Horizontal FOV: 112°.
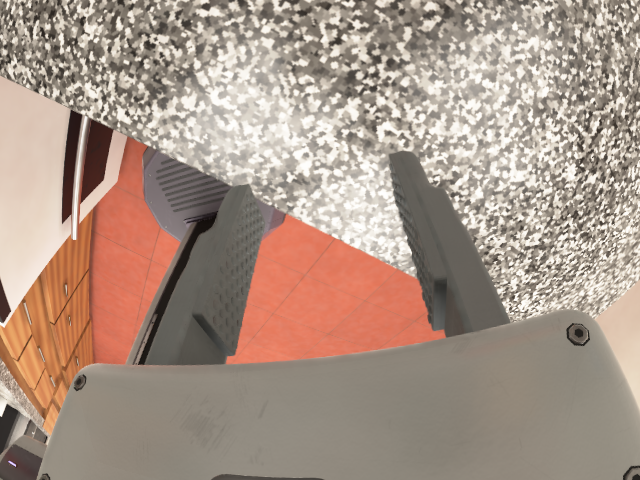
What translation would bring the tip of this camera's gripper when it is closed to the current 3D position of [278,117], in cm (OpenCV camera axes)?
(-3.0, -5.7, 6.8)

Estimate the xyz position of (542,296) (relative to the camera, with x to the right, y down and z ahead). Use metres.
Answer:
(0.264, 0.067, 0.324)

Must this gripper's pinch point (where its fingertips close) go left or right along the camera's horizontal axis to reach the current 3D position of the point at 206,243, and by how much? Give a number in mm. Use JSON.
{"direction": "left", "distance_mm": 39}

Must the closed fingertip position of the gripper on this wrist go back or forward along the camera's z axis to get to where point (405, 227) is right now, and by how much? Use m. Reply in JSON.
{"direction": "back", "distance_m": 0.031}

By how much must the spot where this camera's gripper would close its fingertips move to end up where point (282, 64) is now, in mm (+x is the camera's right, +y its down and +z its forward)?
(-25, -86, 44)

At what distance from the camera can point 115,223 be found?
4.580 feet

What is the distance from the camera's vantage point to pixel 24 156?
1.594ft

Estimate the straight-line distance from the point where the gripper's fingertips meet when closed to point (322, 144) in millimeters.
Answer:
90

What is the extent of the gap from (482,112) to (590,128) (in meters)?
0.110

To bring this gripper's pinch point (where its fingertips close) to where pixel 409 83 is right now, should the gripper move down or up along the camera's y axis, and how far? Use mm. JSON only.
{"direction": "up", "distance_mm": 76}

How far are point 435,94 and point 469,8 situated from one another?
6.5 centimetres

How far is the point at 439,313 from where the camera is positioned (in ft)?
0.260

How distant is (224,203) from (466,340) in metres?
0.105

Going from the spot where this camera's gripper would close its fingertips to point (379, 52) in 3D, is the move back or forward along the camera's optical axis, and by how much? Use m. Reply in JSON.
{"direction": "forward", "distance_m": 0.038}

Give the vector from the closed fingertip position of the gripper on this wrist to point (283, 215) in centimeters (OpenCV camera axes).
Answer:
(-12.7, -5.8, 97.9)

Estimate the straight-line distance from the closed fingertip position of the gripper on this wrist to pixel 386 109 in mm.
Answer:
97

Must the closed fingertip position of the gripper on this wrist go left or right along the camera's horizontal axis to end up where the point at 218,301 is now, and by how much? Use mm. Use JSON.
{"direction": "left", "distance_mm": 31}

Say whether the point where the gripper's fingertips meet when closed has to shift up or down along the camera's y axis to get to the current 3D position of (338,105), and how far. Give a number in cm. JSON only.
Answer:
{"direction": "up", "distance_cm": 6.3}

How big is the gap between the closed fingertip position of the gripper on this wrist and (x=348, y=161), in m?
0.095

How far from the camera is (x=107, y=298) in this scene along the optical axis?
177.2 cm
